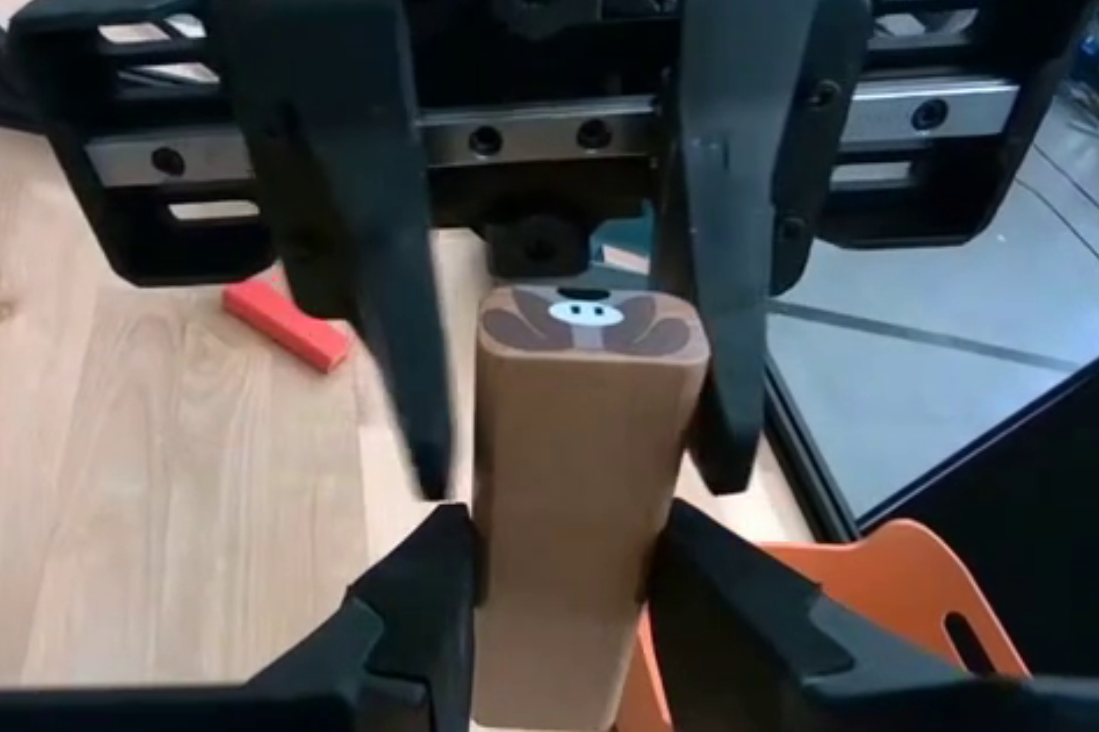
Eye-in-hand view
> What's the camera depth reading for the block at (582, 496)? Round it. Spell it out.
nine centimetres
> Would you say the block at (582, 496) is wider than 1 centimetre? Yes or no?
yes
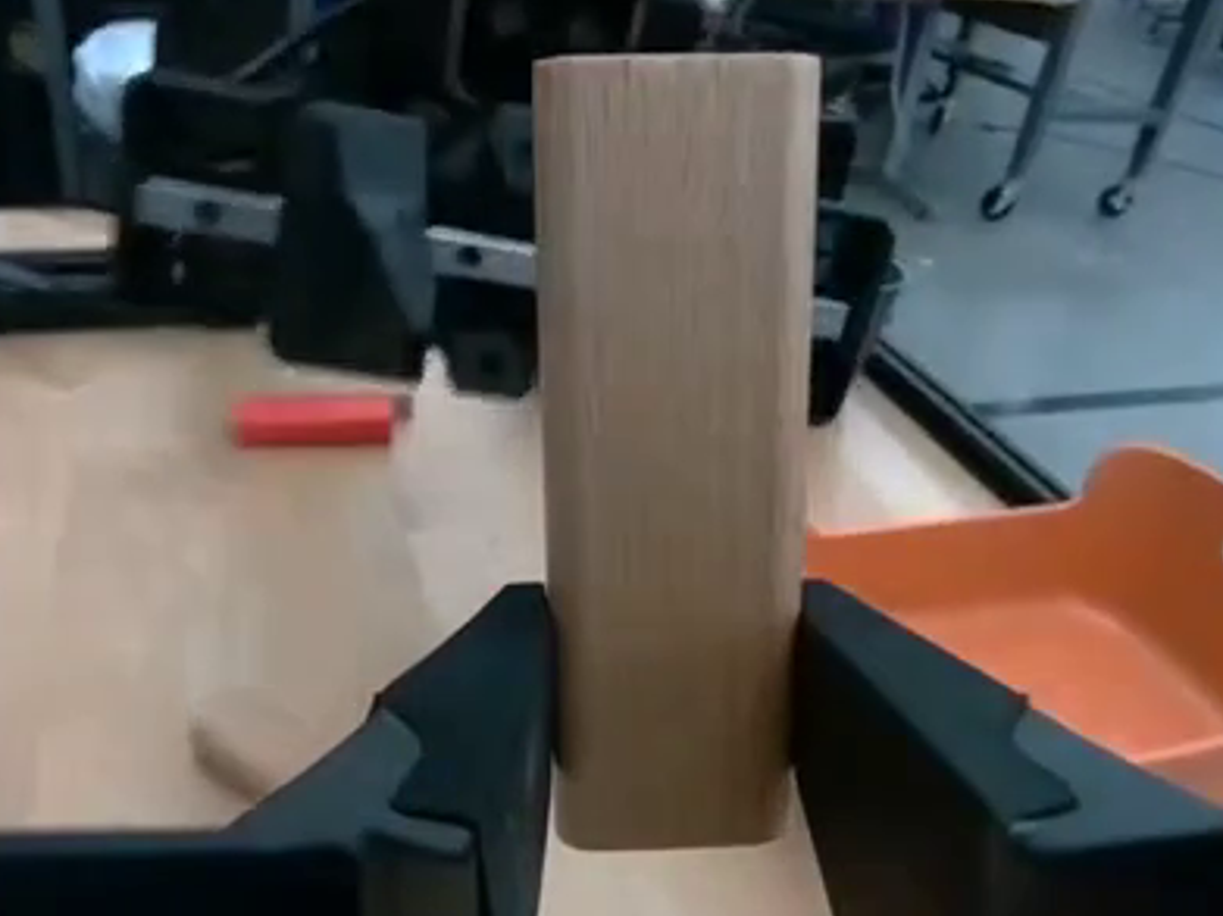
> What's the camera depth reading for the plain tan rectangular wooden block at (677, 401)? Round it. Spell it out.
nine centimetres
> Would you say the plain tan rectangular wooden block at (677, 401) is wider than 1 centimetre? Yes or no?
yes
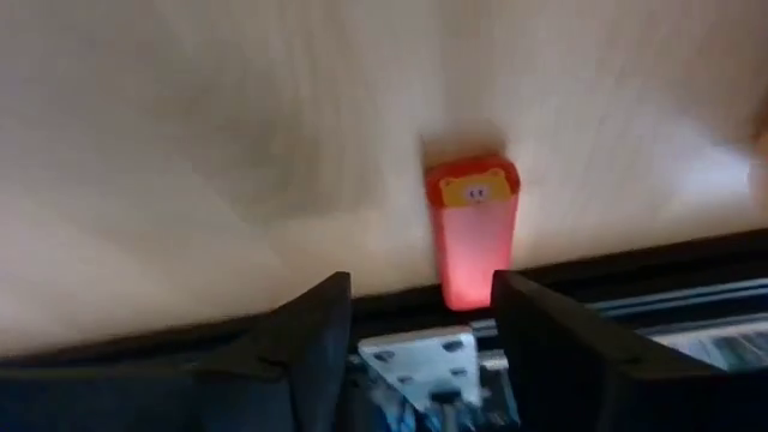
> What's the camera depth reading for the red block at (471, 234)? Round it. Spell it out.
eleven centimetres
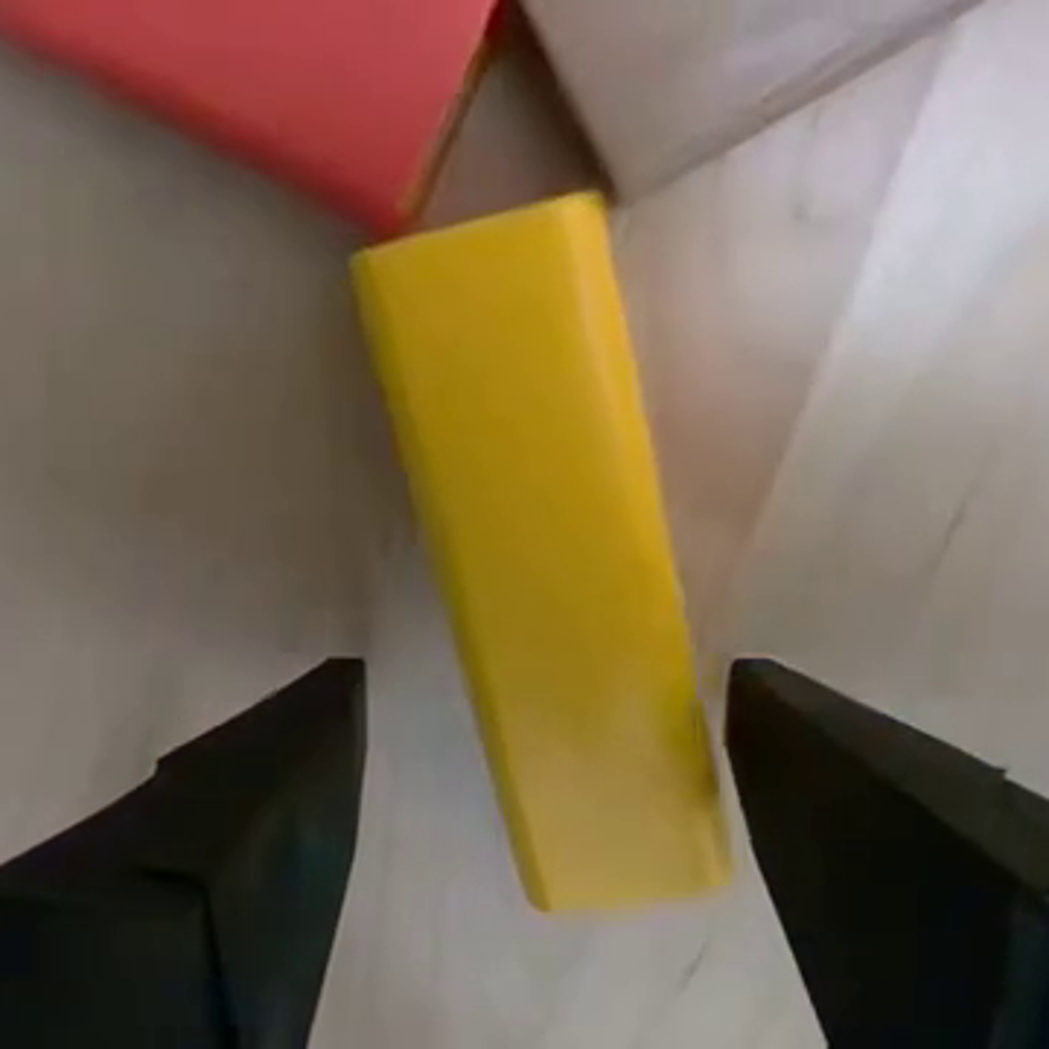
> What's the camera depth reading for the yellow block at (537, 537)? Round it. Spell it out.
nine centimetres
